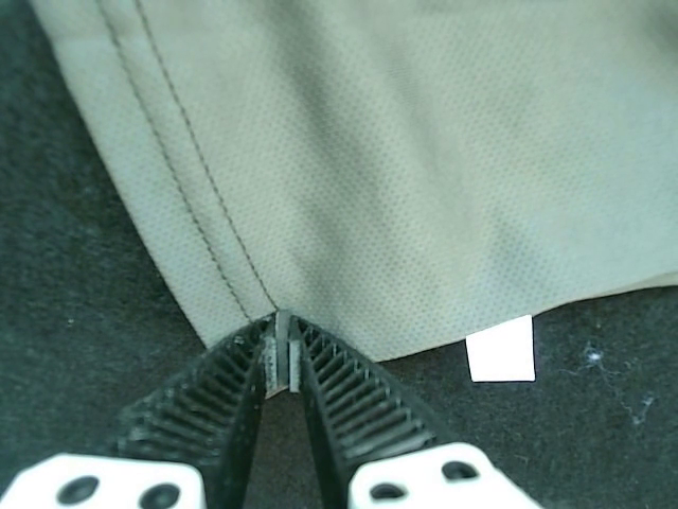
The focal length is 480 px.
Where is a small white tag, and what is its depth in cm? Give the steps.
Pixel: (500, 350)
Edges: (467, 351), (532, 348)
Size in pixels = √((532 − 467)² + (351 − 348)²) = 65 px
Real size ≈ 1.9 cm
Distance from the camera = focal length × real size / size in pixels = 480 × 1.9 / 65 = 14.0 cm
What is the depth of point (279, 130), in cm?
13.2
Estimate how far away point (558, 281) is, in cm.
14.3
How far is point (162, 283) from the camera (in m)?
0.132
